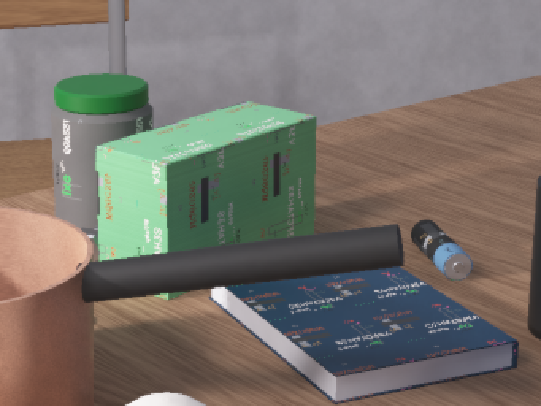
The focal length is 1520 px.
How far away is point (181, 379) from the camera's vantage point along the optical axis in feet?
2.94

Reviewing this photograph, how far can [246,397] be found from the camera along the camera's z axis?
876mm

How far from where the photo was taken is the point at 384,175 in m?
1.28

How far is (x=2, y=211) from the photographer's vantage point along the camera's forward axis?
0.90 metres

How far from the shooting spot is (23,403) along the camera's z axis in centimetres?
78.2

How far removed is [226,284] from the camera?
797 millimetres

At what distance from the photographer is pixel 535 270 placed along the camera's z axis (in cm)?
95.6

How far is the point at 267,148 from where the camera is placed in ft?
3.48

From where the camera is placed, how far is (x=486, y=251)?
1.11 meters
